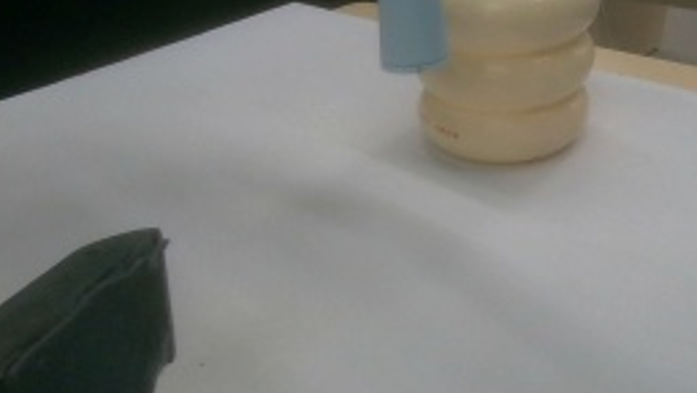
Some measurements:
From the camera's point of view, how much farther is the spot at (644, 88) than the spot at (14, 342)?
33.9 cm
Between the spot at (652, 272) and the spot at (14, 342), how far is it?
25.3 cm
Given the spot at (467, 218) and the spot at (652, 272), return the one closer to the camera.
the spot at (652, 272)
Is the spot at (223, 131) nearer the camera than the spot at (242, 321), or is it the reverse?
the spot at (242, 321)
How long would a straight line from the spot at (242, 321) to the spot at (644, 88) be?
31.8 cm
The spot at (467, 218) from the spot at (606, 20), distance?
164.1 cm
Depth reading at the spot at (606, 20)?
169.0 cm
